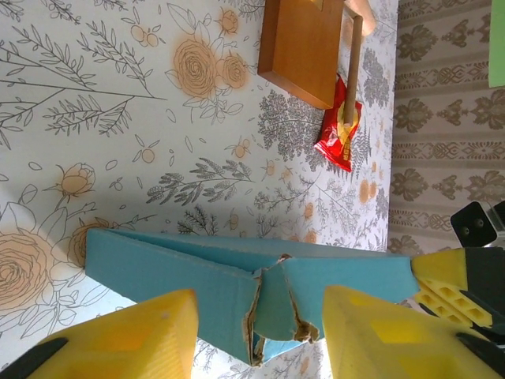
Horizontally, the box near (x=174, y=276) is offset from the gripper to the left.
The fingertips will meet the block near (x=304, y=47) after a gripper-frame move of 46 mm to the right, 66 mm up and 270 mm forward.
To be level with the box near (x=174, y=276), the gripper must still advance 31 mm.
